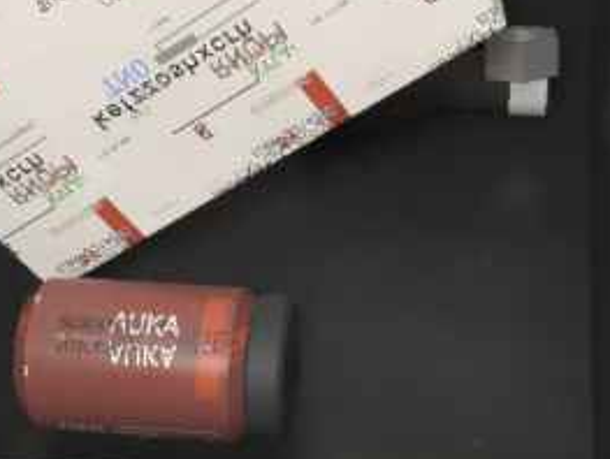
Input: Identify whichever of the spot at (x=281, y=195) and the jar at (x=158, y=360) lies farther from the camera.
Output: The spot at (x=281, y=195).
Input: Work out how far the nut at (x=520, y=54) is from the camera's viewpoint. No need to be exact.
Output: 60 centimetres.
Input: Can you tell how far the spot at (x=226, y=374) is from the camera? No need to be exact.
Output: 50 centimetres.
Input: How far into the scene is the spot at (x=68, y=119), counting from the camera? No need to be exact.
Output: 51 centimetres.
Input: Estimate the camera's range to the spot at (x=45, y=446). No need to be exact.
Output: 55 centimetres.
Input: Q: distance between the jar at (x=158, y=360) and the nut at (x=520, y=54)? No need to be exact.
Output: 22 centimetres.
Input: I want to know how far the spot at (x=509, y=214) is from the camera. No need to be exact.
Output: 63 centimetres.
